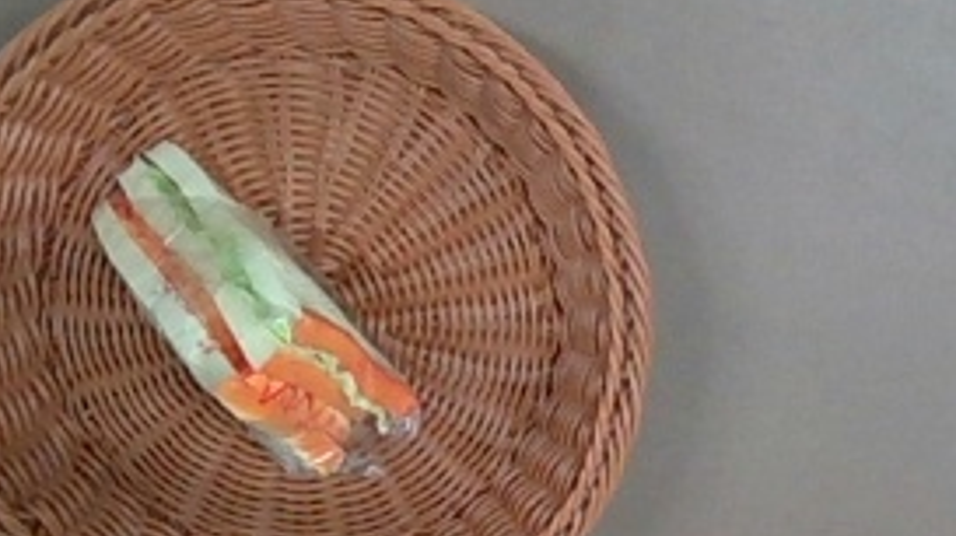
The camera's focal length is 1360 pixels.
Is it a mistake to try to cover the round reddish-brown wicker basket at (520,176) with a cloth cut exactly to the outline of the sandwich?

yes

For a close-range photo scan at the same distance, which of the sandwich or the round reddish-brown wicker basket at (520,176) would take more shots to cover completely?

the round reddish-brown wicker basket

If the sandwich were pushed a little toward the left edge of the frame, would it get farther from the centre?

yes

